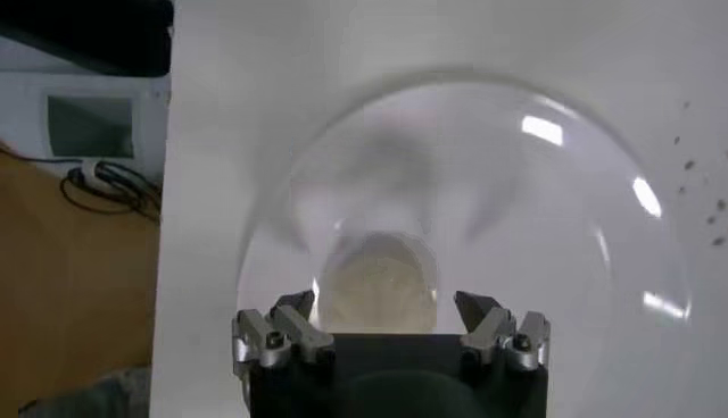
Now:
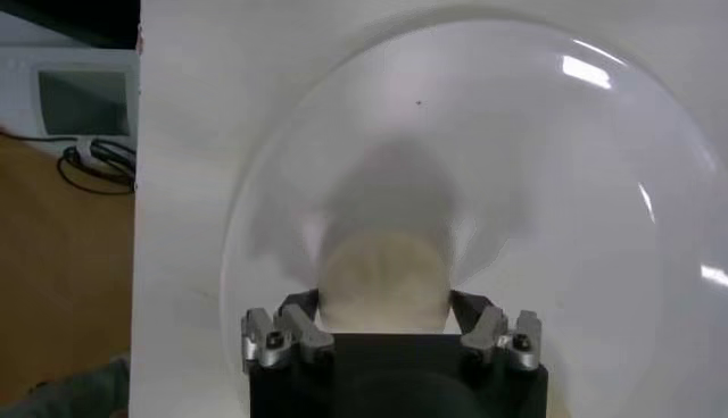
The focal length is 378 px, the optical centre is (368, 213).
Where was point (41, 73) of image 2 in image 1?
[50, 97]
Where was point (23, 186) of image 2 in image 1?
[23, 204]
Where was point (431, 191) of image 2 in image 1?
[417, 226]
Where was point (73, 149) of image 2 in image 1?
[78, 170]
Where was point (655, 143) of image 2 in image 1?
[608, 188]
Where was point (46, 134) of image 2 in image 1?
[52, 156]
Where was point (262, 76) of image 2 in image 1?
[271, 125]
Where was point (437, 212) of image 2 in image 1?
[422, 245]
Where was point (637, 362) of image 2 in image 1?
[597, 378]
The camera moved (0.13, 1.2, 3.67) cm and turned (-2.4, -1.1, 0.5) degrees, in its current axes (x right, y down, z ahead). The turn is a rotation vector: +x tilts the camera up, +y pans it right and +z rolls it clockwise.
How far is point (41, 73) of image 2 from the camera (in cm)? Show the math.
In image 1: (50, 97)
Lens distortion: small
Without the rotation = (50, 97) rotated by (2.4, 1.1, -0.5) degrees = (57, 84)
Parallax in x = 57 - 41 = 16 px
Pixels from centre = 57 - 368 = -311 px
Depth = (focal length · move right - pixels from centre · move ahead) / parallax = (378 · 0.13 - (-311) · 3.67) / 16 = (49.14 - (-1141.37)) / 16 = 1190.51 / 16 = 74.4 cm
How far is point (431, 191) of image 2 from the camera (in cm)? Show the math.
In image 1: (417, 226)
Lens distortion: small
Without the rotation = (417, 226) rotated by (2.4, 1.1, -0.5) degrees = (424, 210)
Parallax in y = 210 - 191 = 19 px
Pixels from centre = 210 - 213 = -3 px
Depth = (focal length · move down - pixels from centre · move ahead) / parallax = (378 · 1.2 - (-3) · 3.67) / 19 = (453.6 - (-11.01)) / 19 = 464.61 / 19 = 24.5 cm
